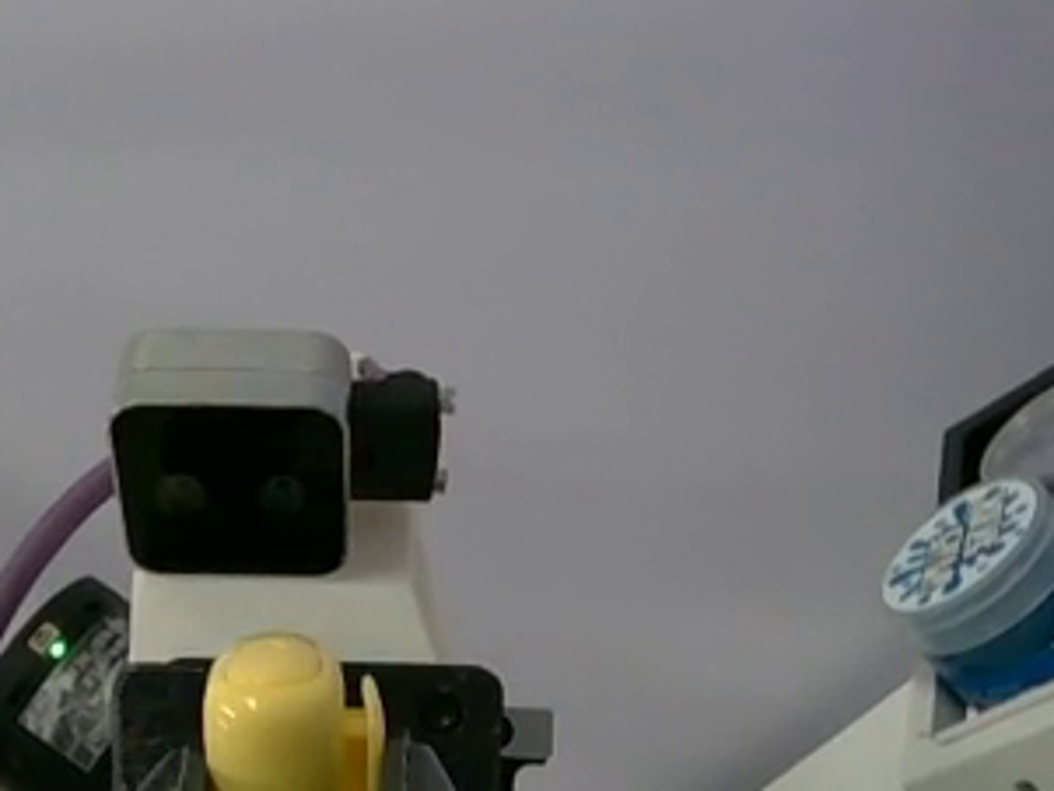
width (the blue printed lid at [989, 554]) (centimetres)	5.8
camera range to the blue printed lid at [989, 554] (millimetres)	430
